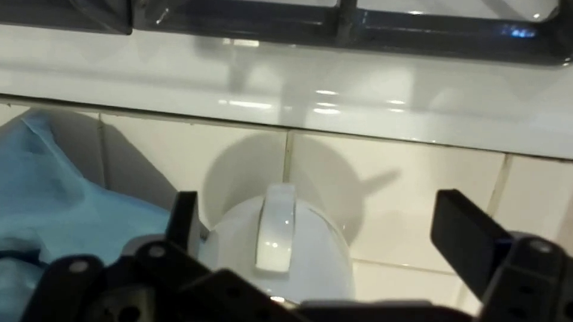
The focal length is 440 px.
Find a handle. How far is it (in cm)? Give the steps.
Pixel: (276, 231)
Edges: (270, 271), (282, 183)
Apparent size = √((282 − 270)² + (271 − 183)²) = 89 px
Physical size ≈ 3.4 cm
Distance from the camera = focal length × physical size ÷ apparent size = 440 × 3.4 ÷ 89 = 16.8 cm
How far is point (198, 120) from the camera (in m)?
0.247
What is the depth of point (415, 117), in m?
0.223
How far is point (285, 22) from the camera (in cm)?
21.2
